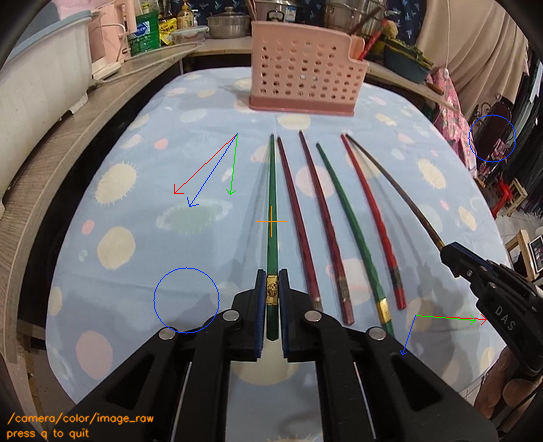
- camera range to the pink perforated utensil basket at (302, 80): 26 centimeters
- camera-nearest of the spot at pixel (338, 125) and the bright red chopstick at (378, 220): the bright red chopstick at (378, 220)
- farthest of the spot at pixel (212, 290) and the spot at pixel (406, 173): the spot at pixel (406, 173)
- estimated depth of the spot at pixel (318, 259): 17 centimeters
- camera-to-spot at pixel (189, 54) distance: 46 centimeters
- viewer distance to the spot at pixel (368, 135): 29 centimeters
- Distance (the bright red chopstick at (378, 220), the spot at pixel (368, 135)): 17 centimeters
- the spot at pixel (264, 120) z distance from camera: 28 centimeters
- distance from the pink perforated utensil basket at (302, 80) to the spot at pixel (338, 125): 9 centimeters
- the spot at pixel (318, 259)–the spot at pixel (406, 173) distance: 20 centimeters
